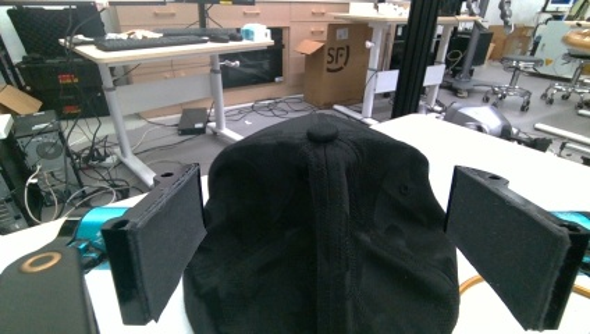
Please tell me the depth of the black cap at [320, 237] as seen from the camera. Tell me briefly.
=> The distance between the lens and the black cap at [320, 237] is 13.6 cm.
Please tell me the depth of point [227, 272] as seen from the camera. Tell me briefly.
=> The distance between the lens and point [227, 272] is 17.5 cm.
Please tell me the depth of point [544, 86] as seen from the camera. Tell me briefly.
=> The distance between the lens and point [544, 86] is 334.9 cm.
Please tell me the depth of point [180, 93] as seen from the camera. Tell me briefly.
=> The distance between the lens and point [180, 93] is 167.1 cm.
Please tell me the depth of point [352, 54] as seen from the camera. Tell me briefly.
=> The distance between the lens and point [352, 54] is 241.7 cm.
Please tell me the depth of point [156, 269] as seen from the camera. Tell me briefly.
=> The distance between the lens and point [156, 269] is 7.1 cm.
